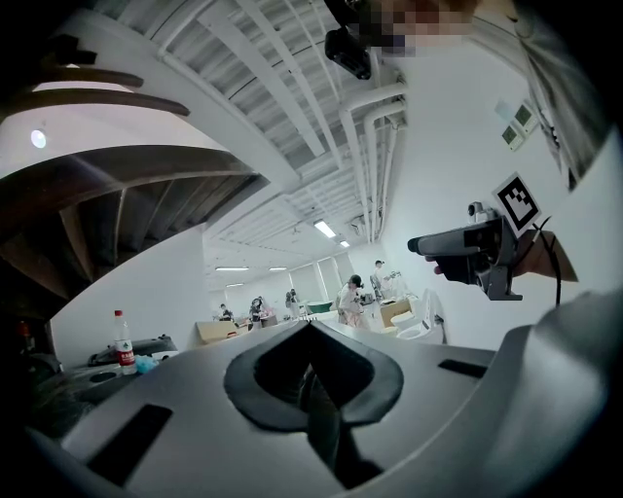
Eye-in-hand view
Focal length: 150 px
1. Which sits further from the lens, the spot at pixel <172, 229> or the spot at pixel <248, 225>?
The spot at pixel <248, 225>
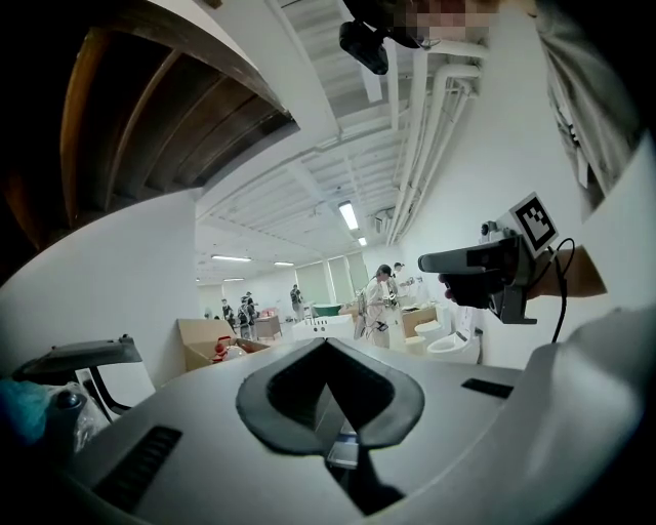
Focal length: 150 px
2. Which sits further from the lens, the spot at pixel <423, 285> or the spot at pixel <447, 316>?
The spot at pixel <423, 285>
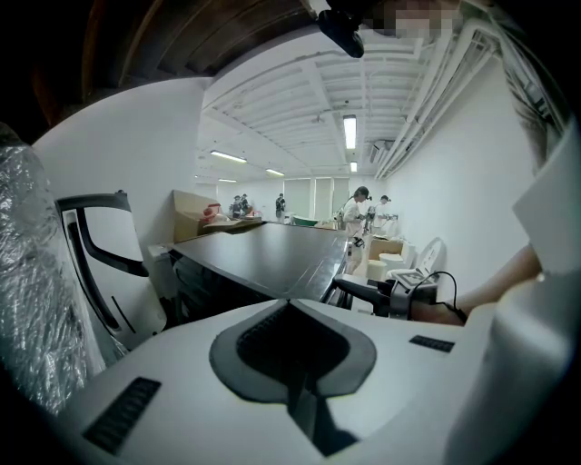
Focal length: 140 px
3. Which sits further from the lens, the spot at pixel <245, 229> or the spot at pixel <304, 269>?
The spot at pixel <245, 229>
